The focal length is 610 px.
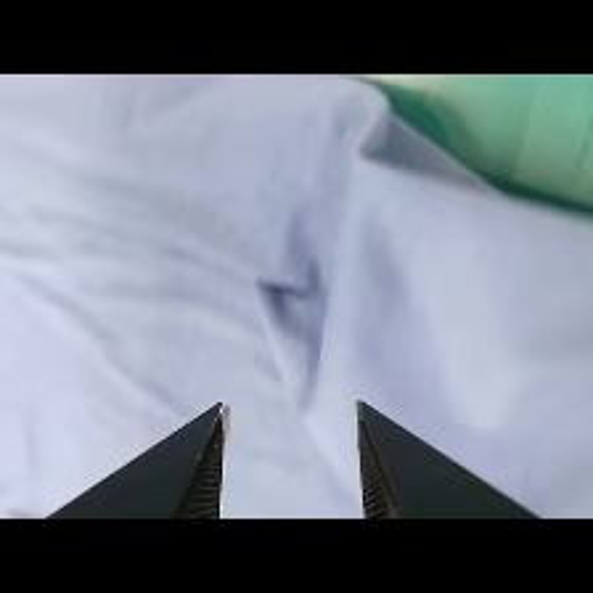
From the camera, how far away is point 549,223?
0.821ft

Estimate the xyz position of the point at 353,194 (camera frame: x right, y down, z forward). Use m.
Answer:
(0.045, -0.064, 0.287)

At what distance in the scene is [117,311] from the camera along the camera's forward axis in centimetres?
37.9

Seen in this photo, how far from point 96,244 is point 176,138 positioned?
88 millimetres

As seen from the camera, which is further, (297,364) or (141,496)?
(297,364)

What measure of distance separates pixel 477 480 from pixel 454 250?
170mm

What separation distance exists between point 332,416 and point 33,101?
10.20 inches

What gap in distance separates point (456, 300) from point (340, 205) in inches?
2.79

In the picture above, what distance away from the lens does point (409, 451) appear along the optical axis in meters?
0.135

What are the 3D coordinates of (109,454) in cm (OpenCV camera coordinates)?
(-10.1, 8.6, 41.7)

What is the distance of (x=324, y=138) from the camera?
28.7cm

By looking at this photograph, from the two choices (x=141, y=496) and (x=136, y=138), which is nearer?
(x=141, y=496)

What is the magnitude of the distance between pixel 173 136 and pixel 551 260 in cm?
19.9

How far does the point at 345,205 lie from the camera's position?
29.1 cm

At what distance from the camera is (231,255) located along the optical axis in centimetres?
32.9

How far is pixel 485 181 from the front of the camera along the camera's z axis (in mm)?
259

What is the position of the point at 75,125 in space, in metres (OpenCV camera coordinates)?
(-0.107, -0.120, 0.358)

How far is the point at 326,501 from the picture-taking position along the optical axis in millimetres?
341

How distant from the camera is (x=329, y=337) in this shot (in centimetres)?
31.2

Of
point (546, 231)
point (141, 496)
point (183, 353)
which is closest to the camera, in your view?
point (141, 496)

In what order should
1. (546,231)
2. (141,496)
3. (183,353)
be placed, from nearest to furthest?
(141,496)
(546,231)
(183,353)

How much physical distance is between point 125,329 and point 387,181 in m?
0.188

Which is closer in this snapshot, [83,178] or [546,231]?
[546,231]
